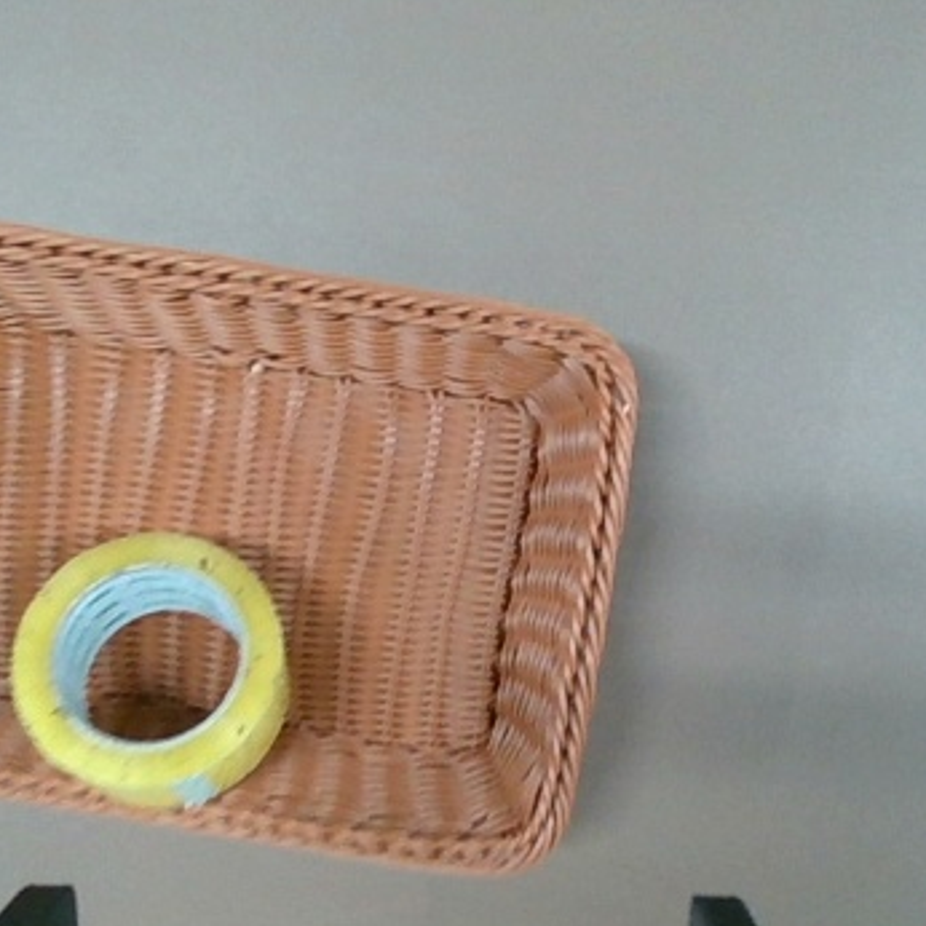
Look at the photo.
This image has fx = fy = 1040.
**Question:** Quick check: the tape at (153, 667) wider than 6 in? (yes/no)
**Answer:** no

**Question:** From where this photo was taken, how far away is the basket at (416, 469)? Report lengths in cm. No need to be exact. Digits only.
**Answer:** 50

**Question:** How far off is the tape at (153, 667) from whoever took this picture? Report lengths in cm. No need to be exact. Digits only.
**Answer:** 51

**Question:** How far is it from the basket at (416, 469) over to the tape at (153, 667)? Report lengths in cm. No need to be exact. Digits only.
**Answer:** 16

